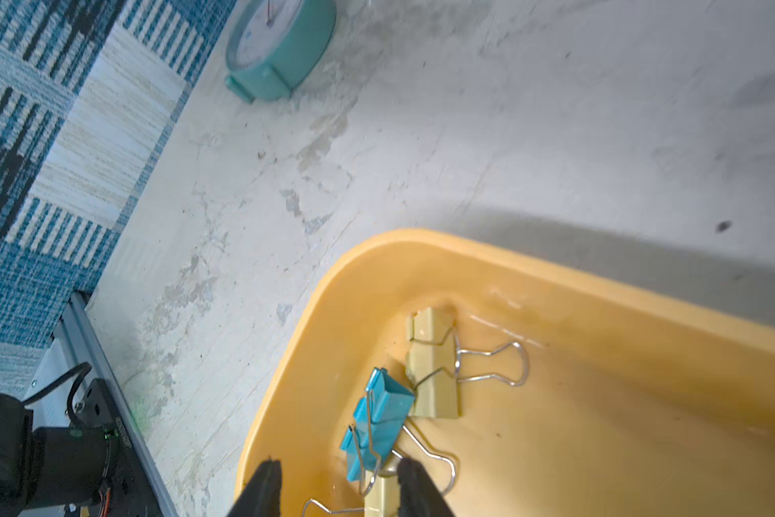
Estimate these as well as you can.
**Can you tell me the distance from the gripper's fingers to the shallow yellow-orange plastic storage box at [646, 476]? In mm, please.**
126 millimetres

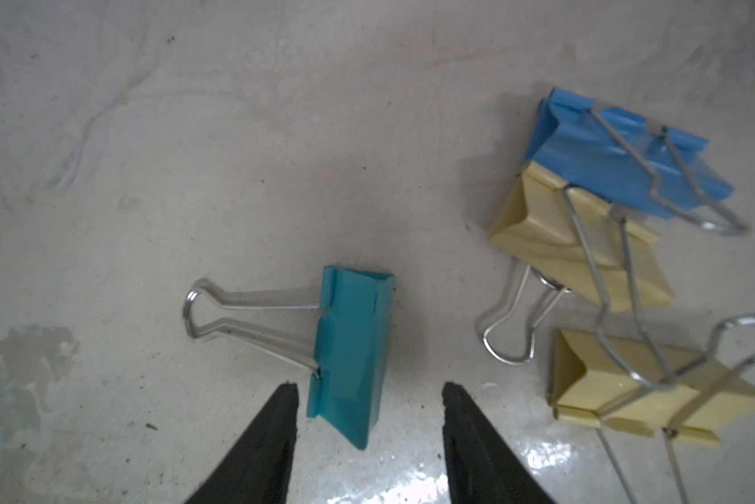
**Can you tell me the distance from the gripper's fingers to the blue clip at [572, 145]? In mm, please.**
97 millimetres

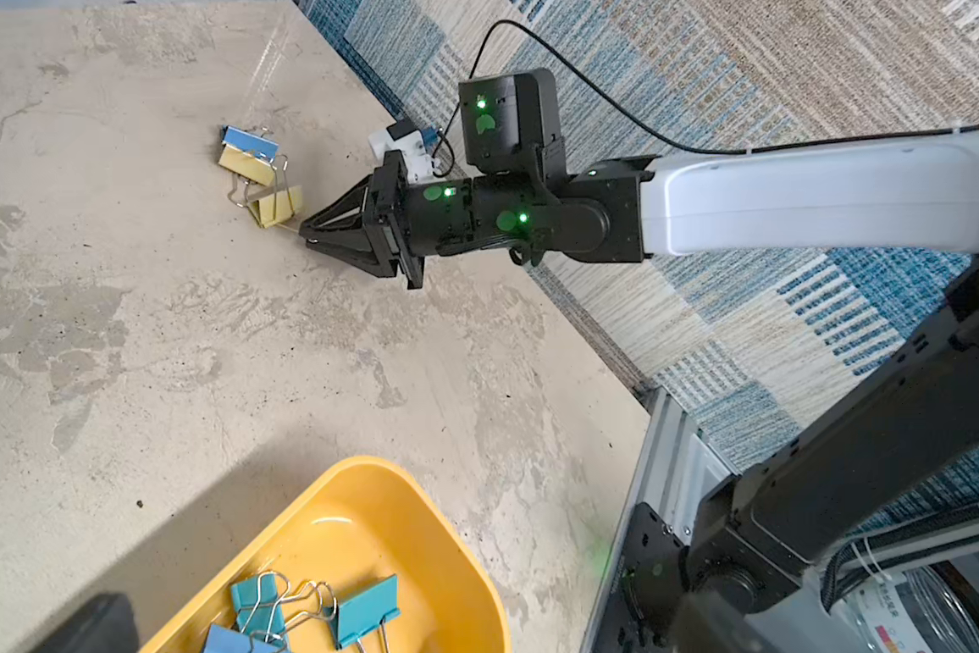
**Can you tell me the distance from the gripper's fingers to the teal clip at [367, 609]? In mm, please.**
309 millimetres

